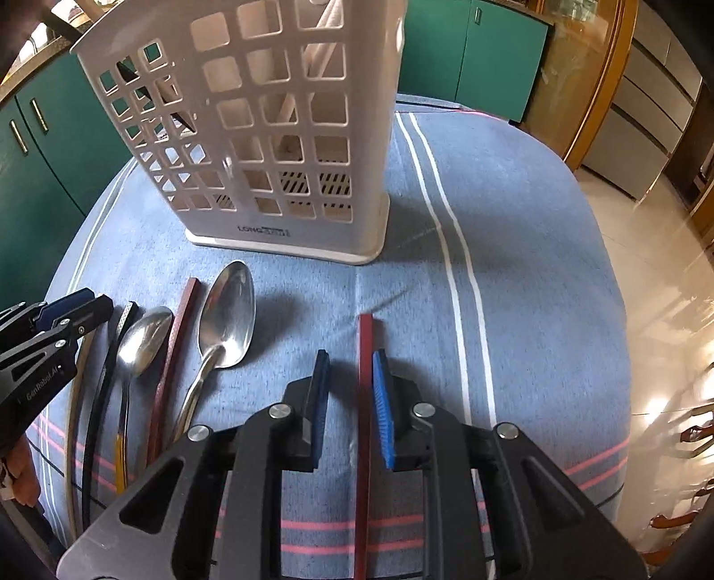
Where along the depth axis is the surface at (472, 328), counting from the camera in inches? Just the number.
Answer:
5.4
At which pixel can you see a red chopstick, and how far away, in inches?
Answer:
(365, 402), 4.7 inches
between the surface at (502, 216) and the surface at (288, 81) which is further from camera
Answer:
surface at (502, 216)
